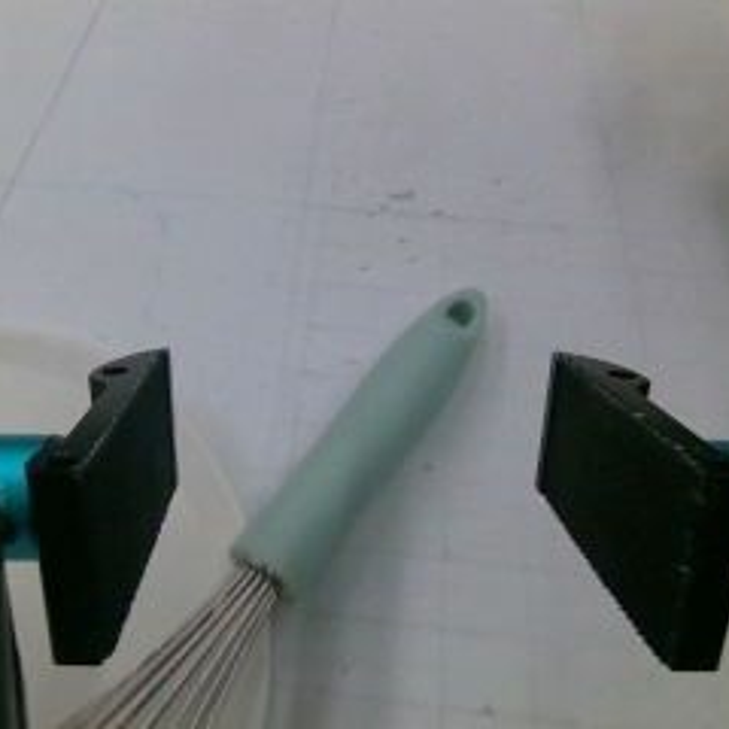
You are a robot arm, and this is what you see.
Prompt: To keep a napkin apart from the whisk, which side of the photo, right or left, should it be placed on?
Response: right

Prompt: Which direction should a lid resting on the mint-green handle be shifted in the image to cover the whisk instead, right or left?
Response: left

Prompt: Suppose a haze effect is added that grows stronger toward the bottom of the picture; which of the whisk or the mint-green handle looks hazier?
Response: the whisk

